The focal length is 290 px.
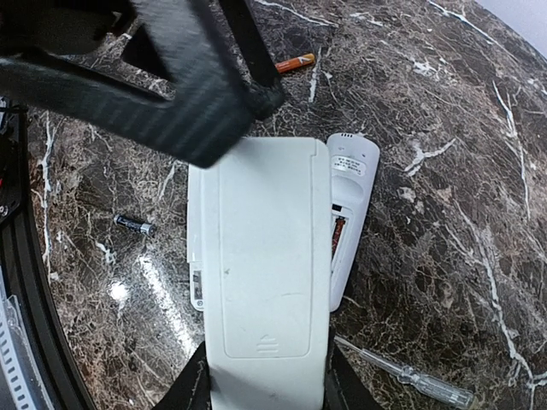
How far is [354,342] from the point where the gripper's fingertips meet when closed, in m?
0.12

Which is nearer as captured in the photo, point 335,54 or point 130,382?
point 130,382

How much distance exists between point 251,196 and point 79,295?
0.24m

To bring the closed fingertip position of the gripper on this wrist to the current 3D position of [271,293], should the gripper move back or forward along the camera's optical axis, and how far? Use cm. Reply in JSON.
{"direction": "back", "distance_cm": 1.9}

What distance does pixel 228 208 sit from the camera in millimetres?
74

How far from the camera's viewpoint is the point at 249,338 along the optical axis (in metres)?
0.07

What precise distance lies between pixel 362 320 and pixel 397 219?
83 millimetres

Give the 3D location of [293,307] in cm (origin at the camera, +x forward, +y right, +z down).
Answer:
(7.4, 0.7, 2.7)

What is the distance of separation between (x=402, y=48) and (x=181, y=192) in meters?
0.29

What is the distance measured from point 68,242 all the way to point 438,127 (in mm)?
379

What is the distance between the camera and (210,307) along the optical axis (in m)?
0.07

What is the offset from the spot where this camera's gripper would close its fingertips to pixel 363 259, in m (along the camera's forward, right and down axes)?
(0.115, 0.073, -0.012)

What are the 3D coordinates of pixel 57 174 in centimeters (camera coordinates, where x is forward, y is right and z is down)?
(28.1, -24.2, -3.6)

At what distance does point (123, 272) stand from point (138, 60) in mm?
185

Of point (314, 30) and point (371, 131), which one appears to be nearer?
point (371, 131)

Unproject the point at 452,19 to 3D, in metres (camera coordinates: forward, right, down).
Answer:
(0.293, 0.262, -0.261)

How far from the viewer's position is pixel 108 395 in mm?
61

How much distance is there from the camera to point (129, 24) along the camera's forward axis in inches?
4.03

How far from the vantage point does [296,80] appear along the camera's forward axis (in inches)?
10.88

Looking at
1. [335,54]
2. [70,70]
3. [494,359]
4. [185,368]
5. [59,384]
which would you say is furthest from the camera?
[335,54]

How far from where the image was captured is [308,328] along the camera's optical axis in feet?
0.24

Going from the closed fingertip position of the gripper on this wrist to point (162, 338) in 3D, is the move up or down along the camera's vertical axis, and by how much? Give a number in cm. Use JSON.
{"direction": "down", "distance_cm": 5.3}

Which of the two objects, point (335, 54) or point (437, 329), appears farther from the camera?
point (335, 54)

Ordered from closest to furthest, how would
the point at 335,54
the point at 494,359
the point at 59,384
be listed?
the point at 494,359
the point at 59,384
the point at 335,54

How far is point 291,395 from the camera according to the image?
73 millimetres

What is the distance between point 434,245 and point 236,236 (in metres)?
0.19

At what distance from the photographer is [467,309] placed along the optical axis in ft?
0.59
